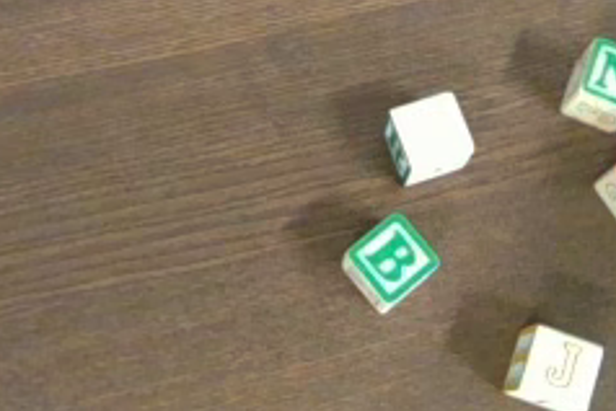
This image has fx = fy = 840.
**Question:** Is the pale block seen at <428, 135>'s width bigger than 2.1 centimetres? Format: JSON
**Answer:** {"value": true}

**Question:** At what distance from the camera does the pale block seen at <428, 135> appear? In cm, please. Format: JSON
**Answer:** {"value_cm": 37.7}

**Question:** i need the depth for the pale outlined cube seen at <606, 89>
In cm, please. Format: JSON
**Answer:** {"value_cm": 39.3}

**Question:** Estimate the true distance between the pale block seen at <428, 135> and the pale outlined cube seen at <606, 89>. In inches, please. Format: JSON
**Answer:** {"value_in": 3.5}

